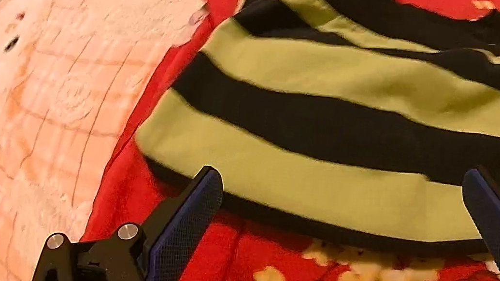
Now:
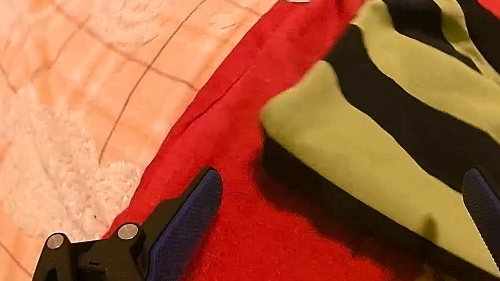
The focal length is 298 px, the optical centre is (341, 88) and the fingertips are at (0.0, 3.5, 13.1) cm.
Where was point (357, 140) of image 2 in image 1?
[210, 140]
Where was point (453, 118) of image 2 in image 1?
[307, 95]
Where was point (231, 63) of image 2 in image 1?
[137, 110]
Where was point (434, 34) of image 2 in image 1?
[295, 25]
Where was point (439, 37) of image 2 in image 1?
[301, 26]
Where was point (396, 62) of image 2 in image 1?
[253, 65]
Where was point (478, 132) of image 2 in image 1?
[333, 100]
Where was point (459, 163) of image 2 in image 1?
[325, 136]
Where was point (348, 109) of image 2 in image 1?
[196, 119]
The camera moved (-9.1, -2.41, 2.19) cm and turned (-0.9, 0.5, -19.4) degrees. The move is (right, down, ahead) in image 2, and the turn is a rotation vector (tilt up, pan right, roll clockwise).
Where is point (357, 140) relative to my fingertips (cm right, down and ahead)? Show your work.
Match in image 1: (210, 140)
Lens distortion: too large to triangulate
Depth ≈ 13.4 cm
Right of the camera = (x - centre x) × depth / focal length = (357 - 341) × 13.4 / 298 = 0.7 cm
Down from the camera = (y - centre y) × depth / focal length = (140 - 88) × 13.4 / 298 = 2.3 cm
From the fingertips = (right, down, depth) - fingertips = (0.7, 2.3, 13.4) - (0.0, 3.5, 13.1) = (0.7, -1.2, 0.3) cm
Would closing now pinch that exact spot? maybe
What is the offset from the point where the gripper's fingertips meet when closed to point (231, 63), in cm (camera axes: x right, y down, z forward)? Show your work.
Match in image 1: (137, 110)
Lens distortion: too large to triangulate
Depth ≈ 16.8 cm
Right of the camera ≈ -6.5 cm
Down from the camera ≈ -1.5 cm
From the fingertips = (right, down, depth) - fingertips = (-6.5, -1.5, 16.8) - (0.0, 3.5, 13.1) = (-6.5, -5.0, 3.7) cm
Would closing now pinch that exact spot? no
